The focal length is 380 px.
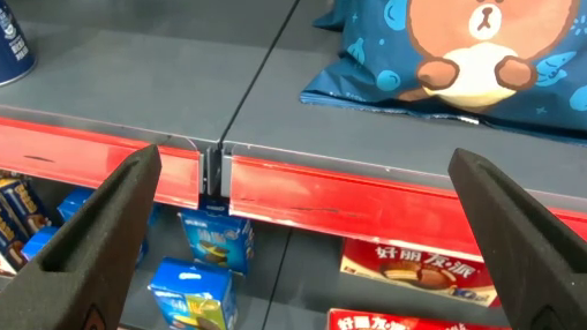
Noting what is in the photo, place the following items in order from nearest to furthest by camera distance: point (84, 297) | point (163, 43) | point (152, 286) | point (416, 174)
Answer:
1. point (84, 297)
2. point (416, 174)
3. point (163, 43)
4. point (152, 286)

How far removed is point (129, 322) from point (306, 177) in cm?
45.8

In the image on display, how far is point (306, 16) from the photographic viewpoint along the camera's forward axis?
40.2 cm

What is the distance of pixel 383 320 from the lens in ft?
1.530

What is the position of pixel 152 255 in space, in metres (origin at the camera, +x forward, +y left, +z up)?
(0.619, 0.235, -0.151)

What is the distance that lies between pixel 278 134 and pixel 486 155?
13.5cm

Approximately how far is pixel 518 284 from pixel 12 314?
0.342ft

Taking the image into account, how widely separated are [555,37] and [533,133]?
69 mm

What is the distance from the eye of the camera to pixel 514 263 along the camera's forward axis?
90 millimetres

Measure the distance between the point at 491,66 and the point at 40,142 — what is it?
12.04 inches

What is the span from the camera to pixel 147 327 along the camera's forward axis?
0.545 metres

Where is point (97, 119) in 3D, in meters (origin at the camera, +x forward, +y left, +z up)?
(0.267, 0.141, 0.033)

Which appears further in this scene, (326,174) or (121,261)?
(326,174)

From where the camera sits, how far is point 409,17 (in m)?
0.228

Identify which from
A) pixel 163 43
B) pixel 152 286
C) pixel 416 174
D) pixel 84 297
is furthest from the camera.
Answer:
pixel 152 286

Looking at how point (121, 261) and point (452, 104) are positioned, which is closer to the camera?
point (121, 261)

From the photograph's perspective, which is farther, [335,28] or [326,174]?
[335,28]

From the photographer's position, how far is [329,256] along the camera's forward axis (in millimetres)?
647

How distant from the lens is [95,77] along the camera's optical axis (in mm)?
308

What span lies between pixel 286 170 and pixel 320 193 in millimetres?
26

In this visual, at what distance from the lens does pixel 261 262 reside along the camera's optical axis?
2.090ft

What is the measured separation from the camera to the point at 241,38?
1.187 feet

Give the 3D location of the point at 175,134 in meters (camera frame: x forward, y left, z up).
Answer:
(0.255, 0.080, 0.021)
